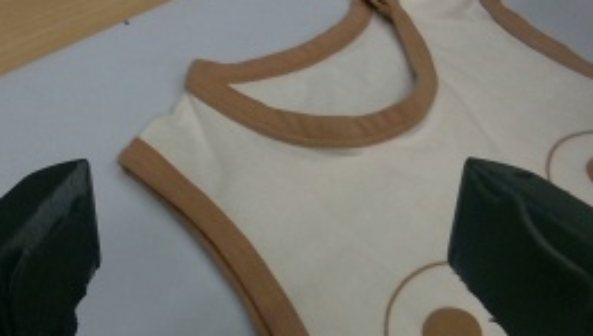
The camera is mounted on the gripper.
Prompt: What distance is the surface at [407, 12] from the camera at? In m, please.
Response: about 0.268 metres

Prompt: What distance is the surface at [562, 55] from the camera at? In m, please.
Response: about 0.269 metres

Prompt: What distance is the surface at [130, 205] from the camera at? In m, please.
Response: about 0.177 metres

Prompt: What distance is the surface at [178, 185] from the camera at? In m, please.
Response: about 0.179 metres

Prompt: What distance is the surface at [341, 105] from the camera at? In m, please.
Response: about 0.224 metres

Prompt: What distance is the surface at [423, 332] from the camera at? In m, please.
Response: about 0.169 metres

